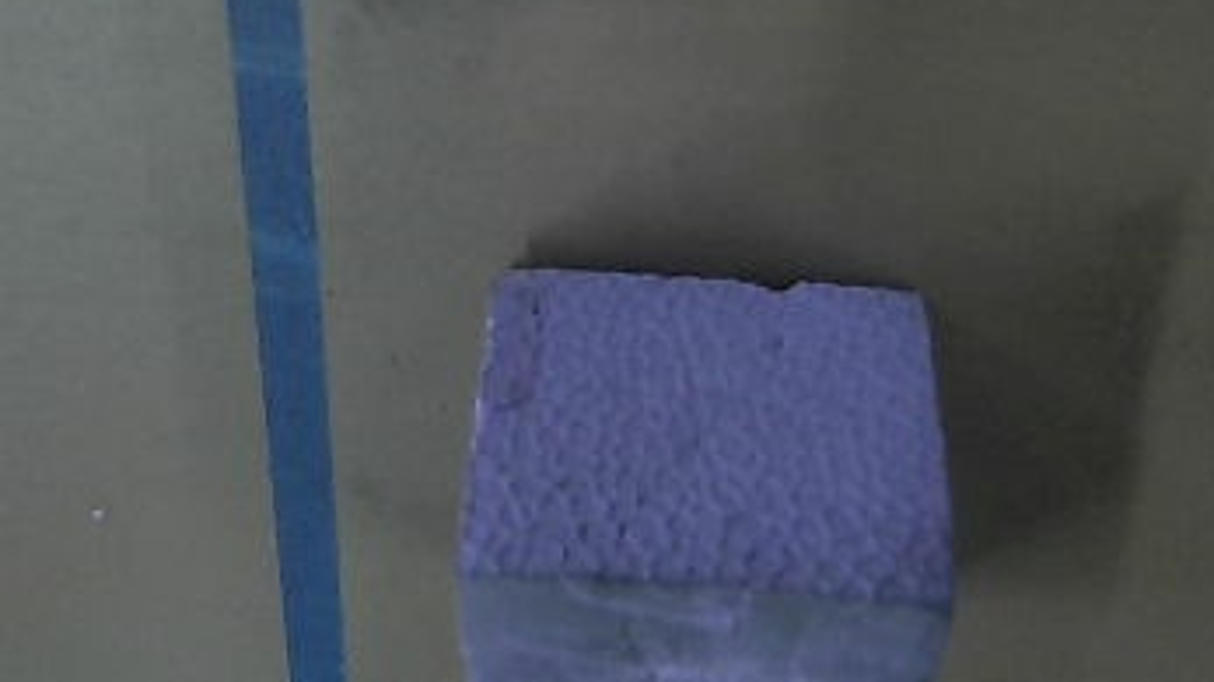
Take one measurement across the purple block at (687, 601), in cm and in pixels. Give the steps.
True span ≈ 5.4 cm
Edge pixels: (460, 584), (948, 621)
Span in pixels = sqrt((948 - 460)^2 + (621 - 584)^2) = 489 px
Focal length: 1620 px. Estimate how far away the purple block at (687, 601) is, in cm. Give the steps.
Depth = focal length * true span / span in pixels = 1620 * 5.4 / 489 = 17.9 cm
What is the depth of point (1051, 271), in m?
0.221
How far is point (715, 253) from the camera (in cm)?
22.5
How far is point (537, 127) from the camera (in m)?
0.218
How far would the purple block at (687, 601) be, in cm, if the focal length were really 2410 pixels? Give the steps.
Depth = focal length * true span / span in pixels = 2410 * 5.4 / 489 = 26.6 cm
